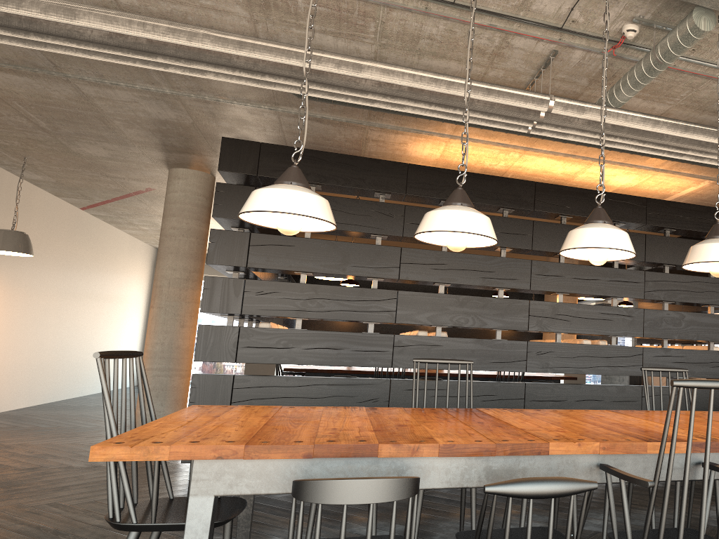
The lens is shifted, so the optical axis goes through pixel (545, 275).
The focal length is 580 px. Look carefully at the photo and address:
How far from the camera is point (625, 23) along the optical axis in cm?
355

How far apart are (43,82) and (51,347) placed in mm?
6133

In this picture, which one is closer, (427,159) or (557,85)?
(557,85)

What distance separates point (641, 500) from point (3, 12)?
499 centimetres

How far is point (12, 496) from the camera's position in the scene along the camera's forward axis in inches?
152

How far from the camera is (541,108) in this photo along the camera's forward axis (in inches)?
153

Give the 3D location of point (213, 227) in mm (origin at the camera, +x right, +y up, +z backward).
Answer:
(-5979, 874, -10548)

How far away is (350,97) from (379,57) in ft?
1.32

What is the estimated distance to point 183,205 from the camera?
22.8 ft

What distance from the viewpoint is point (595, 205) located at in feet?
19.2

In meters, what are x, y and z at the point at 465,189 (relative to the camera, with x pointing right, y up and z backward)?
(-0.74, 0.80, -5.44)

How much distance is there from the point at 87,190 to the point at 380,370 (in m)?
6.33

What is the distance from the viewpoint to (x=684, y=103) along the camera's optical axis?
462 cm

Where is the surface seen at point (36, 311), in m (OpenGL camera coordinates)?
(-7.37, -0.52, -8.48)

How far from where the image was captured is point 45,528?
326 cm

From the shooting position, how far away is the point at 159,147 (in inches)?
247

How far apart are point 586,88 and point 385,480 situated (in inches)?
140

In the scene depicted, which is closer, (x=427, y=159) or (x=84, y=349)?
(x=427, y=159)

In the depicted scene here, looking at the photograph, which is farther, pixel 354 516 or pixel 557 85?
pixel 557 85

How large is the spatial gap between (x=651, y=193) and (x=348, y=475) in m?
5.93

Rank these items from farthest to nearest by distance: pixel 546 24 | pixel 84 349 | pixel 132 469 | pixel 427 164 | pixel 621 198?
1. pixel 84 349
2. pixel 427 164
3. pixel 621 198
4. pixel 546 24
5. pixel 132 469

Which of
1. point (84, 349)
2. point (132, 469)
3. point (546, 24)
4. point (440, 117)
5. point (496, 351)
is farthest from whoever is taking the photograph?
point (84, 349)

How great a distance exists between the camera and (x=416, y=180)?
5297mm
